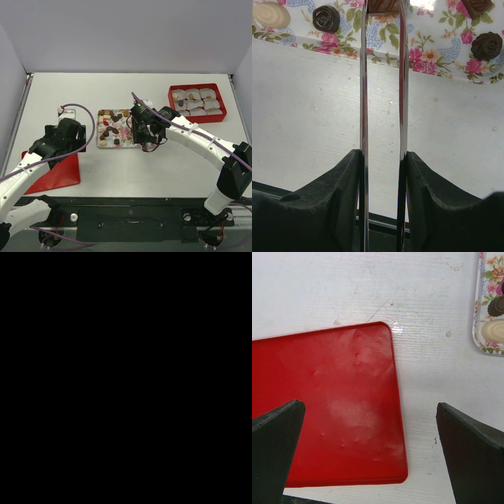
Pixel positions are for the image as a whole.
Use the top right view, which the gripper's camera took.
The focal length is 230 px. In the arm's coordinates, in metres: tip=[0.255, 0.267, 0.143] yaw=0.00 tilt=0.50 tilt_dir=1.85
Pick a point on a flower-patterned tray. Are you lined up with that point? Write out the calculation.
Flower-patterned tray: at (439, 54)
Going straight down, the gripper lands at: (400, 99)
Offset right in the picture ≈ 0.041 m
Offset up in the picture ≈ 0.051 m
Picture right, in the arm's axes = (cos(yaw), sin(yaw)) = (cos(0.00), sin(0.00)) = (1.000, 0.000)
Picture up, in the arm's axes = (-sin(yaw), cos(yaw)) = (0.000, 1.000)
Move = offset right × picture right + offset up × picture up = 0.041 × (1.000, 0.000) + 0.051 × (0.000, 1.000) = (0.041, 0.051) m
Goal = tip + move = (0.255, 0.267) + (0.041, 0.051) = (0.296, 0.318) m
Distance to move = √(0.041² + 0.051²) = 0.065 m
Lined up (within 0.02 m)? 0.065 ≥ 0.02, so no
